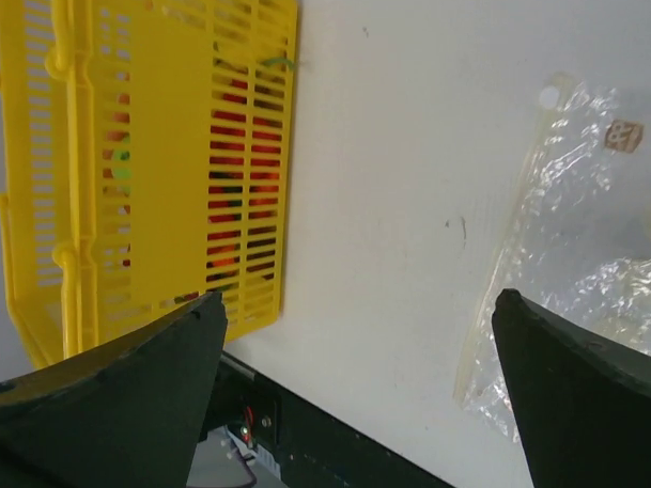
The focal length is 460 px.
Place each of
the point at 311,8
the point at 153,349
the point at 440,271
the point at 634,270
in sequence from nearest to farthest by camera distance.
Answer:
the point at 153,349, the point at 634,270, the point at 440,271, the point at 311,8

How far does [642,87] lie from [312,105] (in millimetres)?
322

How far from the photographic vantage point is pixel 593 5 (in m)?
0.287

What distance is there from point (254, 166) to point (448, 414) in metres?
0.312

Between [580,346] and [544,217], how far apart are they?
258 millimetres

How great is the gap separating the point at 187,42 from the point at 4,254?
37.0 centimetres

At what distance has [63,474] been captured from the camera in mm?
72

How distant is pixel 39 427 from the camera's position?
67 mm

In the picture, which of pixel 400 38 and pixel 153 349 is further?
pixel 400 38

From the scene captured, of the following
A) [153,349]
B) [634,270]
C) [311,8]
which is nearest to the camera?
[153,349]

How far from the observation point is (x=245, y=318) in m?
0.539

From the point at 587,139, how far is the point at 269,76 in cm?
31.7

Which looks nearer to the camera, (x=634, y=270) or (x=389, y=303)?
(x=634, y=270)

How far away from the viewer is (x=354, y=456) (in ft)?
1.660

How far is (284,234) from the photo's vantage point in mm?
563

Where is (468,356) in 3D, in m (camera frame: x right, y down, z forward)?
(0.121, 0.095, 0.385)

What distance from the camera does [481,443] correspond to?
0.383 metres

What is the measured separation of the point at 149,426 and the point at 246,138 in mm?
405

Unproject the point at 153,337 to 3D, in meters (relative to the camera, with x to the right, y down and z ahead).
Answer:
(-0.038, 0.020, 0.104)

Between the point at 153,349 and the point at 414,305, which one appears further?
the point at 414,305

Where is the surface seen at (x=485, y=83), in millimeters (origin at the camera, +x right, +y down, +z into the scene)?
(124, -125, 350)

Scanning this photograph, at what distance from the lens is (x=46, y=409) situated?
68 millimetres

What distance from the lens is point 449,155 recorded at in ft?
1.253
